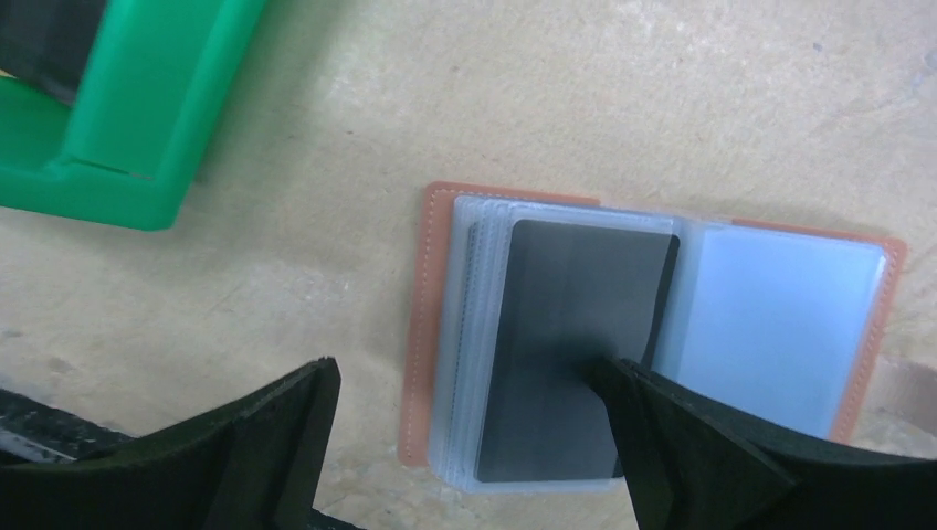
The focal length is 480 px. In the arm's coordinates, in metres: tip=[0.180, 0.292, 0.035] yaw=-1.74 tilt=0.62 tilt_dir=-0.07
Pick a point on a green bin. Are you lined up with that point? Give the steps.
Green bin: at (102, 157)
Going straight down, the gripper lands at: (471, 356)
Gap right in the picture: about -0.092 m
Gap up in the picture: about 0.060 m
Picture right, in the arm's axes = (cos(yaw), sin(yaw)) = (cos(-1.74), sin(-1.74)) = (-0.168, -0.986)
Picture up, in the arm's axes = (-sin(yaw), cos(yaw)) = (0.986, -0.168)
Move = gap right * picture right + gap up * picture up = -0.092 * (-0.168, -0.986) + 0.060 * (0.986, -0.168) = (0.075, 0.081) m
New position = tip + move = (0.180, 0.292) + (0.075, 0.081) = (0.255, 0.373) m
Length of the move = sqrt(0.075^2 + 0.081^2) = 0.110 m
Lined up (within 0.02 m)? 0.110 >= 0.02, so no
